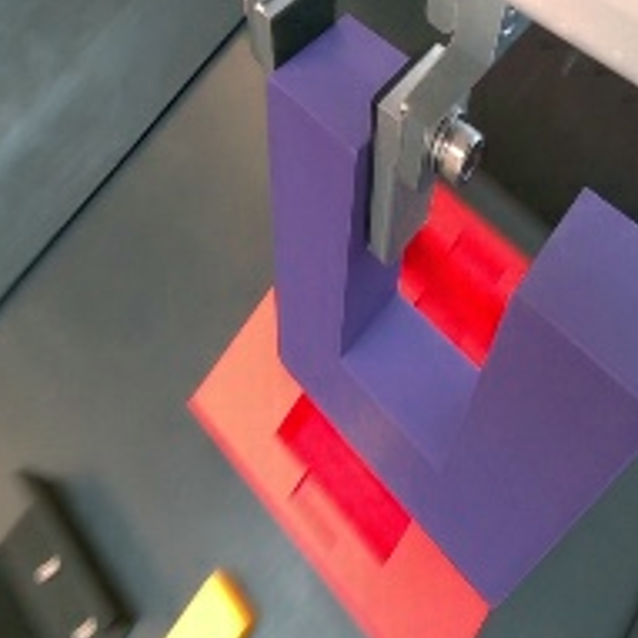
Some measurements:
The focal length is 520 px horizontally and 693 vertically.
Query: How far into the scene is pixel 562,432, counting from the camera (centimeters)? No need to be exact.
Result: 11
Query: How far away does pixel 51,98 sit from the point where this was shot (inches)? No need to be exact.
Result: 19
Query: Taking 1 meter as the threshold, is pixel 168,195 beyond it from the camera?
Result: no
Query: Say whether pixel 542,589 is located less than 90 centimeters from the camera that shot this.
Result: yes
